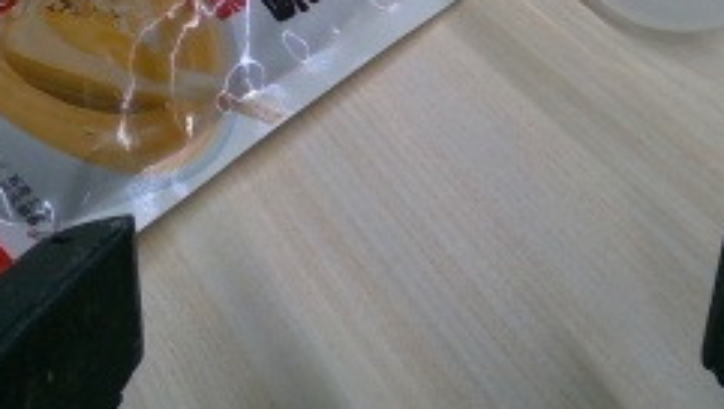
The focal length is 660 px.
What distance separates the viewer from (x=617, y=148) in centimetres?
14.4

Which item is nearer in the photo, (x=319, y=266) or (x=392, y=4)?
(x=319, y=266)

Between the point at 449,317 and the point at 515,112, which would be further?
the point at 515,112

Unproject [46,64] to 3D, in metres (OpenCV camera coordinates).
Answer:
(-0.065, -0.029, 0.134)

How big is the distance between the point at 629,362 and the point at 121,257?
9.3 cm

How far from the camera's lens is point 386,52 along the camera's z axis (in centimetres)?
15.8

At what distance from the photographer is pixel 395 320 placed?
12.8 cm

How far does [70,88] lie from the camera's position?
133 millimetres

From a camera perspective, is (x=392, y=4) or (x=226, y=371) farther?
(x=392, y=4)

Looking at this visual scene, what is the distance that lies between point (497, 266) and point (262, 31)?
0.07 m

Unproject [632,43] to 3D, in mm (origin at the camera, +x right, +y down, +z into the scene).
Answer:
(65, -39, 158)

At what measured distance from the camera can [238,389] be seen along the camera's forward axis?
0.402ft

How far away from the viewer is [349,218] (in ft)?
0.45

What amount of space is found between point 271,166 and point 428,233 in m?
0.04

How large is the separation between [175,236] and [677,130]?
0.11 m

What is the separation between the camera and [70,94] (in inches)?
5.21

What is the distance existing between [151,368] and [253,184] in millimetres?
43

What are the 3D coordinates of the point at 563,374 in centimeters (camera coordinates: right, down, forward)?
(3.7, 3.2, 12.2)

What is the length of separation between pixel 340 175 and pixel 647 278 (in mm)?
66

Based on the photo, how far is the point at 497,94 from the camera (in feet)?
0.50

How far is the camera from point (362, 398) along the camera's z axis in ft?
0.40
